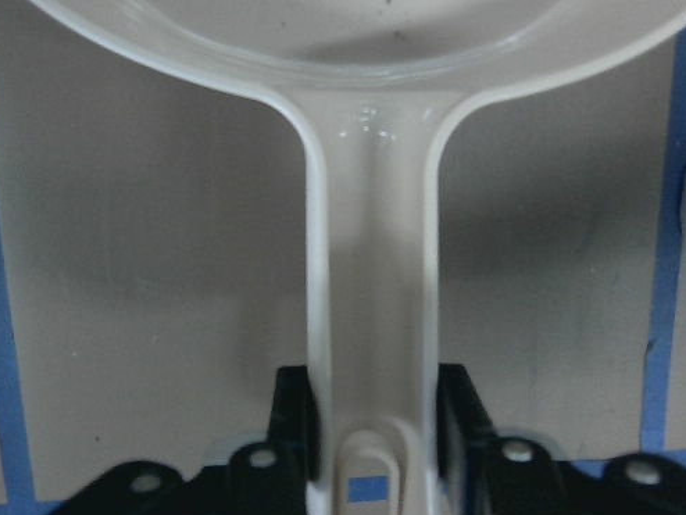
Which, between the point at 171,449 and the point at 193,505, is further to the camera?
the point at 171,449

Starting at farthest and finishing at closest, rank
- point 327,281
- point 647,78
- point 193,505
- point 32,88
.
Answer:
point 647,78 → point 32,88 → point 327,281 → point 193,505

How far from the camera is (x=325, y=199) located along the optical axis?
15.2 centimetres

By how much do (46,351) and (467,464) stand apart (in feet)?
0.52

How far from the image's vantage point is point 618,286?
0.791ft

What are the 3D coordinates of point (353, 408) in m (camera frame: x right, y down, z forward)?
(0.002, 0.036, 0.154)

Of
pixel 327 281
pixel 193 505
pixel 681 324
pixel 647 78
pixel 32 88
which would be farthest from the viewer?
pixel 681 324

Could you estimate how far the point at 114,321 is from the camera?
0.728 feet

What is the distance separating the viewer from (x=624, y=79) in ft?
0.73

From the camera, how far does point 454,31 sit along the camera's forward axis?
203 millimetres

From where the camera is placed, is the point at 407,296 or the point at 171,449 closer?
the point at 407,296

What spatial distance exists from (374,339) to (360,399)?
14 millimetres

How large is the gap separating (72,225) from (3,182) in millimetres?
25

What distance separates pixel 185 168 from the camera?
0.699 ft

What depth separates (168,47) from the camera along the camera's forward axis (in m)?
0.17

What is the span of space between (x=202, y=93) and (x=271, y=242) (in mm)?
54

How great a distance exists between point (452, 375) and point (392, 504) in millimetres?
34

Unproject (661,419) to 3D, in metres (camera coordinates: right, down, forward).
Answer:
(0.124, 0.063, 0.256)

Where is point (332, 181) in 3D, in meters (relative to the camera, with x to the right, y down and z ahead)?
(-0.002, -0.018, 0.152)

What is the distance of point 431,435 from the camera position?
14.9 cm

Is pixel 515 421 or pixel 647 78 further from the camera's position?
pixel 515 421

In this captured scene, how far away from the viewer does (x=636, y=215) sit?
0.774 ft

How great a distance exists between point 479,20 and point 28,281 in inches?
6.69
